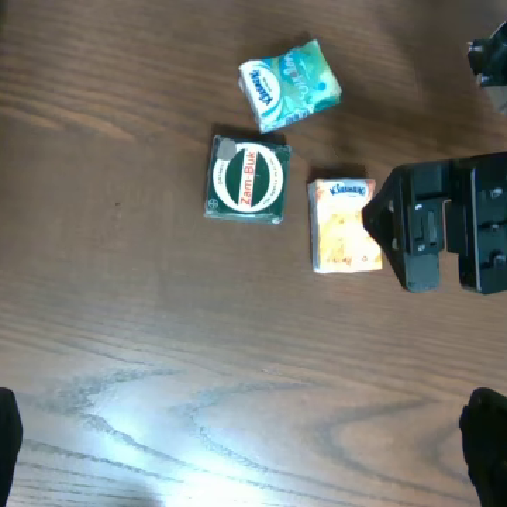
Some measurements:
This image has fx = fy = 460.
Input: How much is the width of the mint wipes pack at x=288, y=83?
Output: 2.7 in
